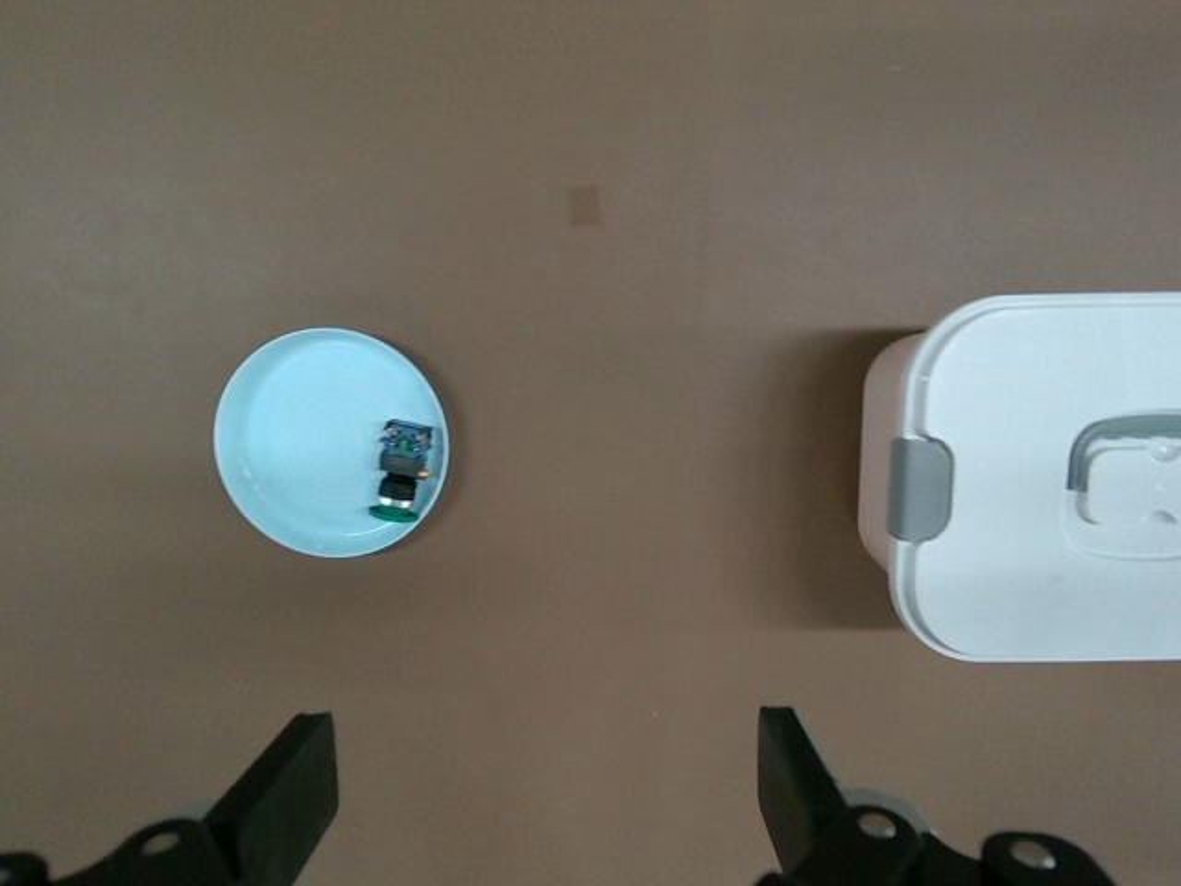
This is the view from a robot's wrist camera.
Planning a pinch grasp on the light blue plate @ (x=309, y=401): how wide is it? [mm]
184mm
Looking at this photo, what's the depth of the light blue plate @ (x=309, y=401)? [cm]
57.5cm
